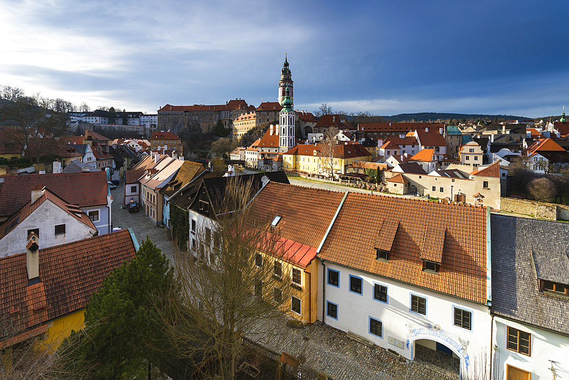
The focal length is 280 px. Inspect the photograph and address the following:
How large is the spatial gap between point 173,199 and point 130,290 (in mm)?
18513

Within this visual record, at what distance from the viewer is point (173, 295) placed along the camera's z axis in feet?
29.9

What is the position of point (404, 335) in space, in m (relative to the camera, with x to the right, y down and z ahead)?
(4.97, 6.05, 11.70)

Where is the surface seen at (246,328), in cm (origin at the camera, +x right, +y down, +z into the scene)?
(-127, 458, 934)

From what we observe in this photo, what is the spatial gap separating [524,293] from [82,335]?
1401 centimetres

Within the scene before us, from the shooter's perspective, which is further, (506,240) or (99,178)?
(99,178)

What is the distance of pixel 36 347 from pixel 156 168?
30982 millimetres

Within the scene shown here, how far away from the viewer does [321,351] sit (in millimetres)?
12086

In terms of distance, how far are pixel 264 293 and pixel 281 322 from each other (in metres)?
3.25

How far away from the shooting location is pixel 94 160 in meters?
49.6

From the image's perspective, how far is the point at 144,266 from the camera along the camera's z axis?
8758 mm

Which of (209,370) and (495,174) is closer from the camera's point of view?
(209,370)

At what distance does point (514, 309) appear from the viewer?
9.81 meters

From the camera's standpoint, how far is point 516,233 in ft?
37.6

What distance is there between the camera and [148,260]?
8.98 m

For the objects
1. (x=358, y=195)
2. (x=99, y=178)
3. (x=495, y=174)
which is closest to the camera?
(x=358, y=195)

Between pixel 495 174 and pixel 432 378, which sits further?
pixel 495 174

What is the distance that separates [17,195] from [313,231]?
19531 mm

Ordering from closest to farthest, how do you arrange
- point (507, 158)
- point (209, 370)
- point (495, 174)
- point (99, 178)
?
point (209, 370) → point (99, 178) → point (495, 174) → point (507, 158)

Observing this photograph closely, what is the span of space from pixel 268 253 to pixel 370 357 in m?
6.39

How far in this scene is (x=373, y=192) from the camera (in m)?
47.2

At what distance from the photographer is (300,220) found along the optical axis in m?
16.5

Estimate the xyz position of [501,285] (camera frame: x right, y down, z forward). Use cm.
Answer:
(809, 354, 1050)
